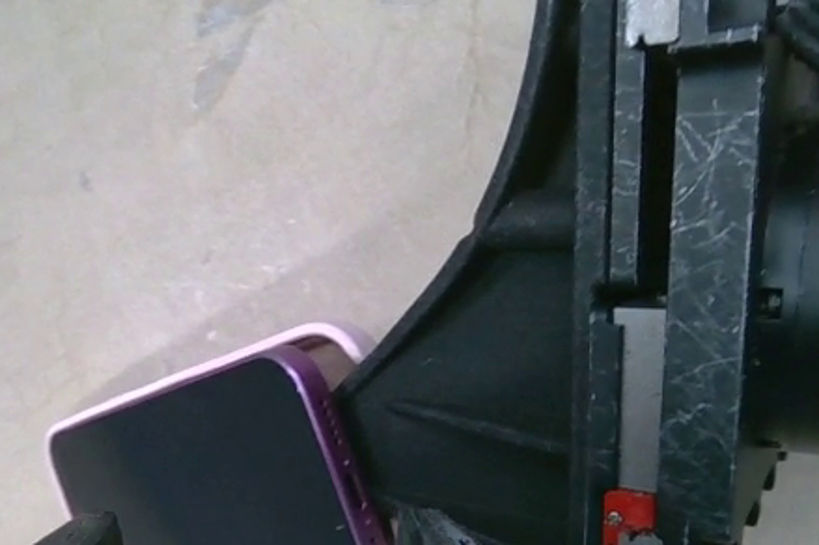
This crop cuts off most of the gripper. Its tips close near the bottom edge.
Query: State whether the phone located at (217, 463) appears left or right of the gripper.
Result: left
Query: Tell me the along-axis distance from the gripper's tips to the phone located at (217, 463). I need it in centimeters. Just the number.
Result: 3.8
